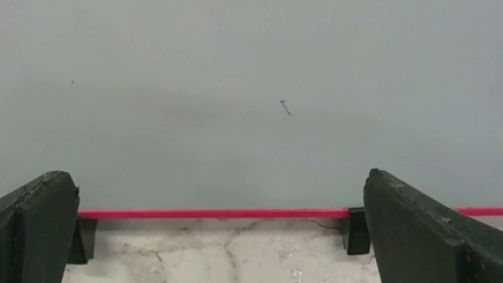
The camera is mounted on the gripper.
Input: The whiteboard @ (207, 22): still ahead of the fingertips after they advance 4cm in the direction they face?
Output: Yes
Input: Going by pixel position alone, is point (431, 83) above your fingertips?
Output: Yes
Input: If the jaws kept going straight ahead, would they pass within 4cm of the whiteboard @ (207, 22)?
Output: Yes
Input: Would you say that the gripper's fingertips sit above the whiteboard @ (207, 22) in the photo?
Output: No
